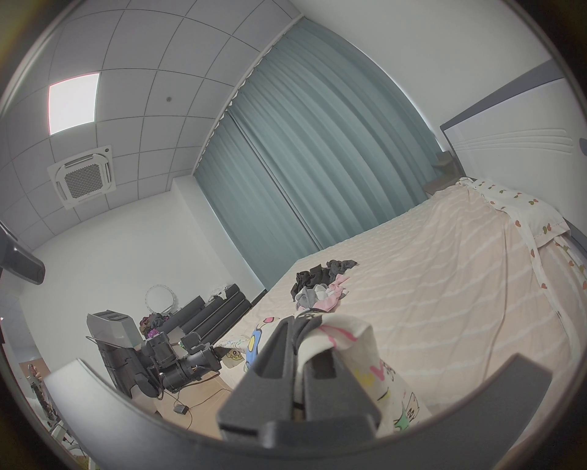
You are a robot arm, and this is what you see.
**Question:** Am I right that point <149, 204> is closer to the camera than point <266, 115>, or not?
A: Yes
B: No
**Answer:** B

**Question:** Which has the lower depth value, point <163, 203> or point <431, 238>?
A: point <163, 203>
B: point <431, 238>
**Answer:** B

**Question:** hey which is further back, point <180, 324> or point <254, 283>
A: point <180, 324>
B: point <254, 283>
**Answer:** B

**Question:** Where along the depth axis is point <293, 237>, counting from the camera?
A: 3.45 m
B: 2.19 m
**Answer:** B

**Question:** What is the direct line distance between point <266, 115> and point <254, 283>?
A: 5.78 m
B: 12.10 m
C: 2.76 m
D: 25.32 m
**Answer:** C

